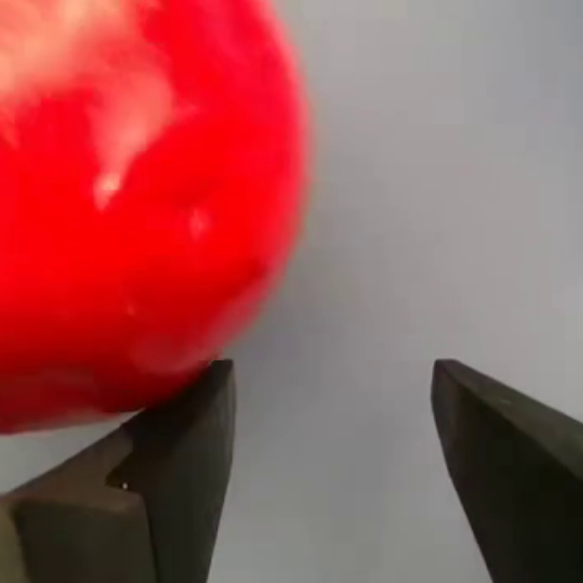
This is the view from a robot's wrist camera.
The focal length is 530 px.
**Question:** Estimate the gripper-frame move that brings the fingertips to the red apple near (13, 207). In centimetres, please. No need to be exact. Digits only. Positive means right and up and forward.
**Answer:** -4, 4, -4

